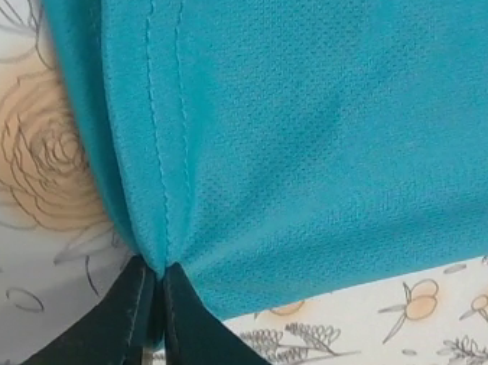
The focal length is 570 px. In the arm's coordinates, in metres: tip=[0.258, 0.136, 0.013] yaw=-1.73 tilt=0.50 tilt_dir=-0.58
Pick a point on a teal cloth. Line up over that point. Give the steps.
Teal cloth: pixel (360, 75)
Going straight down, the gripper lands at: (154, 269)
Offset right in the picture: about 0.052 m
Offset up in the picture: about 0.050 m
Picture right, in the arm's axes = (cos(yaw), sin(yaw)) = (cos(-1.73), sin(-1.73)) = (-0.159, -0.987)
Picture up, in the arm's axes = (-sin(yaw), cos(yaw)) = (0.987, -0.159)
Move = offset right * picture right + offset up * picture up = 0.052 * (-0.159, -0.987) + 0.050 * (0.987, -0.159) = (0.041, -0.059) m
Target = tip + move = (0.258, 0.136) + (0.041, -0.059) = (0.299, 0.077) m
Distance to move = sqrt(0.041^2 + (-0.059)^2) = 0.072 m
Lined up before moving (within 0.02 m)? 0.072 >= 0.02, so no
